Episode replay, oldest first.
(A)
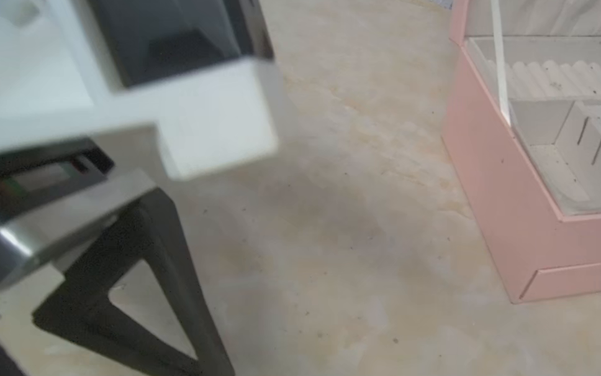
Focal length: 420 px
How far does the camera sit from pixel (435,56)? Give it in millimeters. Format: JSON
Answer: {"estimate_mm": 436}
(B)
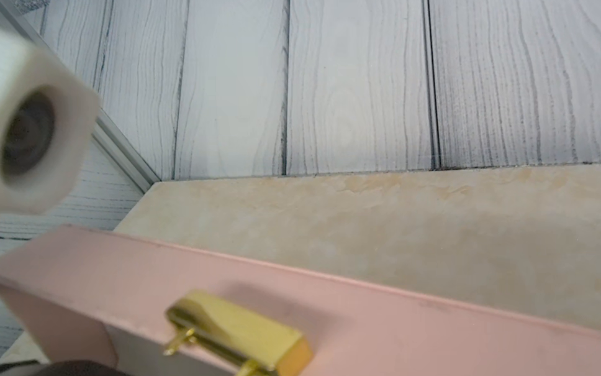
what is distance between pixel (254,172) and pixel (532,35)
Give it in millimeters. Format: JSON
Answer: {"estimate_mm": 378}
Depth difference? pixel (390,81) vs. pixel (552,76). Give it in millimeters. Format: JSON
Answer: {"estimate_mm": 89}
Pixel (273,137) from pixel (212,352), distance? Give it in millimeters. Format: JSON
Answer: {"estimate_mm": 458}
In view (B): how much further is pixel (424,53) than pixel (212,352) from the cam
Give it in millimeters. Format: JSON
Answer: {"estimate_mm": 289}
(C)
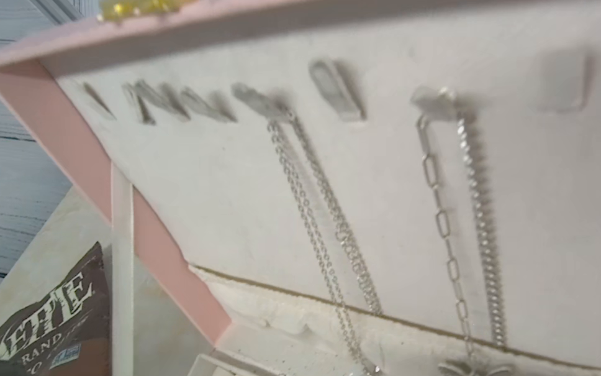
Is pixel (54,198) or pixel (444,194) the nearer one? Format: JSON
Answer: {"estimate": "pixel (444,194)"}
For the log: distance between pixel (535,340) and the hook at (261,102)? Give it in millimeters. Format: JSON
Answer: {"estimate_mm": 115}
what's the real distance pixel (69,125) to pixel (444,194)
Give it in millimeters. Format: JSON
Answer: {"estimate_mm": 167}
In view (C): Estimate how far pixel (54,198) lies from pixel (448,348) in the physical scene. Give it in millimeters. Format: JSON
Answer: {"estimate_mm": 726}
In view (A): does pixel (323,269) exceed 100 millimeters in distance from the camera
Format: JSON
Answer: {"estimate": true}
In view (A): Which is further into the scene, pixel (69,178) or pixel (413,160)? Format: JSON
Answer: {"estimate": "pixel (413,160)"}
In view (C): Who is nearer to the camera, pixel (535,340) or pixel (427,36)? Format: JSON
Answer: {"estimate": "pixel (427,36)"}
